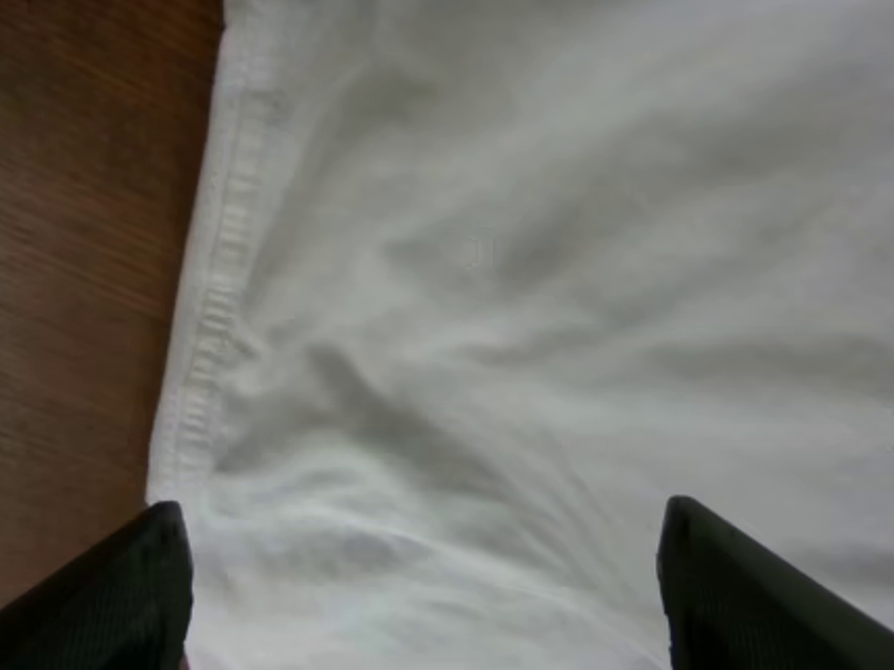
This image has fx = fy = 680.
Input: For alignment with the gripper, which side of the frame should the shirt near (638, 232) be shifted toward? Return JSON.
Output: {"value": "left"}
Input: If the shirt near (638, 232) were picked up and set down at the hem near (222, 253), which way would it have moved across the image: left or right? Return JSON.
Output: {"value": "left"}
